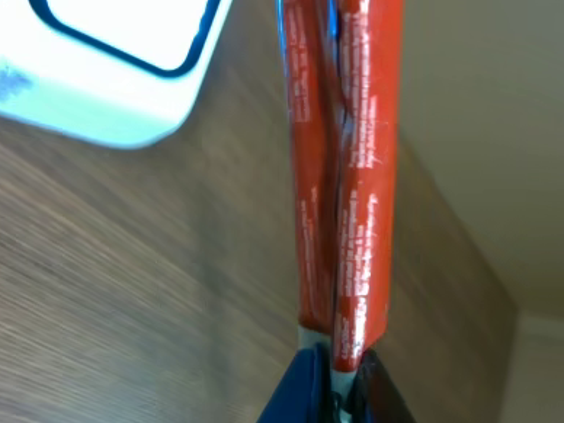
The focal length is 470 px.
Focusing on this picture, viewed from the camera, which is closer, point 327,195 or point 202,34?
point 327,195

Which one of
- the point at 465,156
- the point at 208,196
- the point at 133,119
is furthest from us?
the point at 465,156

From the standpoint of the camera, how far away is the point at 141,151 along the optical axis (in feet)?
0.944

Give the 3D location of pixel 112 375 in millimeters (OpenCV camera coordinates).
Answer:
(-93, 91, 276)

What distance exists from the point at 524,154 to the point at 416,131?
107 millimetres

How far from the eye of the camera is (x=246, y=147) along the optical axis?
344 mm

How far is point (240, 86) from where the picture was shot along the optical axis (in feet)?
1.113

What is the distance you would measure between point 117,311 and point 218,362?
0.272ft

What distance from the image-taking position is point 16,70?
0.196 metres

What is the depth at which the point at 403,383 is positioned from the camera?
487 mm

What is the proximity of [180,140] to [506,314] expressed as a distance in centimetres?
60.2

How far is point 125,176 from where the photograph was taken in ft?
0.924

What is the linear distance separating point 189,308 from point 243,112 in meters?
0.140

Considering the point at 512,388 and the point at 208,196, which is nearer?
the point at 208,196

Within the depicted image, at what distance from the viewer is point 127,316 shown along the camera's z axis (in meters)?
0.282

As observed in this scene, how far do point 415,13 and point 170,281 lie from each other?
0.264 meters

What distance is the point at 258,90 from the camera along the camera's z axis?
13.84 inches

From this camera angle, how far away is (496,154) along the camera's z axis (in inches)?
17.62

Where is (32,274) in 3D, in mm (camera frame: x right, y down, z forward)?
(-122, 31, 248)

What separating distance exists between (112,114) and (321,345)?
18.1 cm

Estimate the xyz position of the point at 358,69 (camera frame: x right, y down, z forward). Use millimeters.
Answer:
(13, -24, 78)

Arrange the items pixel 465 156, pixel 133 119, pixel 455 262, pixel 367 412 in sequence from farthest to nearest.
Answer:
pixel 455 262 → pixel 465 156 → pixel 133 119 → pixel 367 412

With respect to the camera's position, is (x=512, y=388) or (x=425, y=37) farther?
(x=512, y=388)
